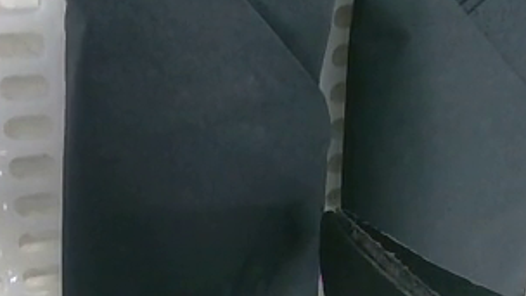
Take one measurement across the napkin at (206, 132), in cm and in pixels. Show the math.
Actual span ≈ 5.2 cm
Edges: (66, 139), (329, 126)
Apparent span = √((329 - 66)² + (139 - 126)²) = 263 px
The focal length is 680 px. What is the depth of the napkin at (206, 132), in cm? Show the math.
Distance = focal length · actual span / apparent span = 680 · 5.2 / 263 = 13.4 cm
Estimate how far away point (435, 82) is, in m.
0.140
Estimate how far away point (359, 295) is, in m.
0.123
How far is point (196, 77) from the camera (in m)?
0.121
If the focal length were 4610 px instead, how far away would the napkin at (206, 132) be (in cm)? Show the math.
Distance = focal length · actual span / apparent span = 4610 · 5.2 / 263 = 91.1 cm
